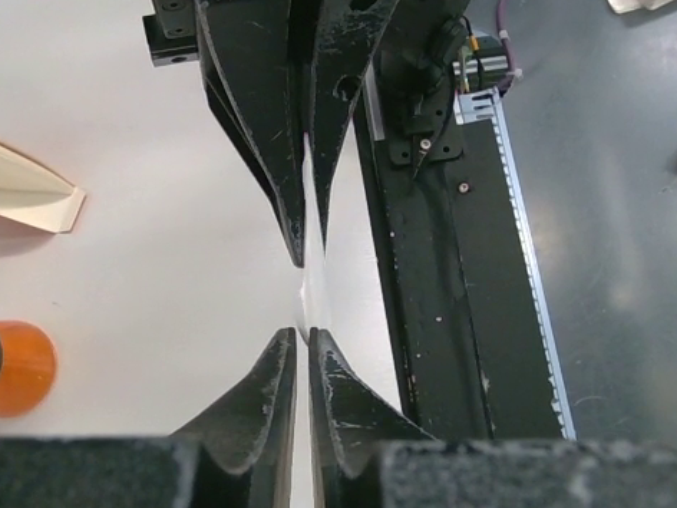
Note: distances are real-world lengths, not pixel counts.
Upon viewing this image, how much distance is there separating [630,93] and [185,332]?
49.0cm

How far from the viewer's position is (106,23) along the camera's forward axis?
0.613 meters

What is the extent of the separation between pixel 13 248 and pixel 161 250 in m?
0.152

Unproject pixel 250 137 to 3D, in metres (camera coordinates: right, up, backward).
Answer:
(-0.028, 0.036, -0.175)

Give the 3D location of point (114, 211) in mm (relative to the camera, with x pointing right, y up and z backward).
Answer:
(-225, 42, -550)

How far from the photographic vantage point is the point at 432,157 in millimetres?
545

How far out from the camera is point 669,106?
0.564 meters

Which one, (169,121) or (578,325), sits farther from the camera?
(169,121)

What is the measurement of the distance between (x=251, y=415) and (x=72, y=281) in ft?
1.659

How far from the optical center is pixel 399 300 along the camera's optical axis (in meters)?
0.519

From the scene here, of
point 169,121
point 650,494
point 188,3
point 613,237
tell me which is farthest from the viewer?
point 169,121

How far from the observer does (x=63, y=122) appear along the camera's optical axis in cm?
58.0

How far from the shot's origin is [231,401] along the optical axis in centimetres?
9.4

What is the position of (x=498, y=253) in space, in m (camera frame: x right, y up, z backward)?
(0.146, 0.000, -0.523)

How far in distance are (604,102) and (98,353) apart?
1.791 feet

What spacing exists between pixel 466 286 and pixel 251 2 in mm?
415

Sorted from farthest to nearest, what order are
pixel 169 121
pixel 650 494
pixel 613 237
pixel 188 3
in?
pixel 169 121
pixel 613 237
pixel 188 3
pixel 650 494

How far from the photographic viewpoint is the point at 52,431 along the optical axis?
487 mm

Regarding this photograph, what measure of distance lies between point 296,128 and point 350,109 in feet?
0.060

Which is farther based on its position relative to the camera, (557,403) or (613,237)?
(613,237)

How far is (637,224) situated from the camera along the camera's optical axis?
1.743 feet

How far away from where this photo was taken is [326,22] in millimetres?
147

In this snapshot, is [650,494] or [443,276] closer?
[650,494]
